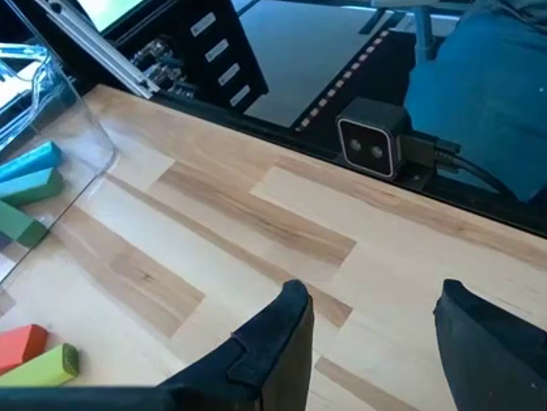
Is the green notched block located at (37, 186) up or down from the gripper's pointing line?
Go down.

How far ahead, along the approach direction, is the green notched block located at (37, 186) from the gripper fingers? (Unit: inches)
Around 11.7 inches to go.

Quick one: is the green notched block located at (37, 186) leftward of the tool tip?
yes

